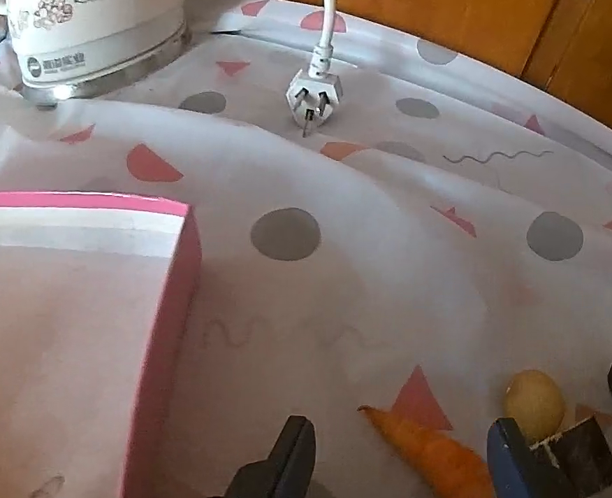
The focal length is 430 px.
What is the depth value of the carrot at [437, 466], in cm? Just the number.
12.0
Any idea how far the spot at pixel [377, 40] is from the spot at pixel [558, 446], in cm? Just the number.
29.0
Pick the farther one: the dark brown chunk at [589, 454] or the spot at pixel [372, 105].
spot at pixel [372, 105]
